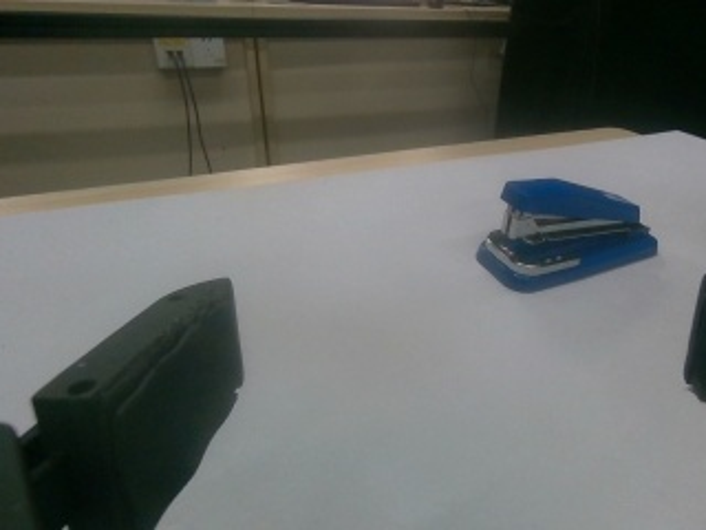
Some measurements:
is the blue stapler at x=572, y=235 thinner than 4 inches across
yes
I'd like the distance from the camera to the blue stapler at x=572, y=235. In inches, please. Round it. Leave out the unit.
13
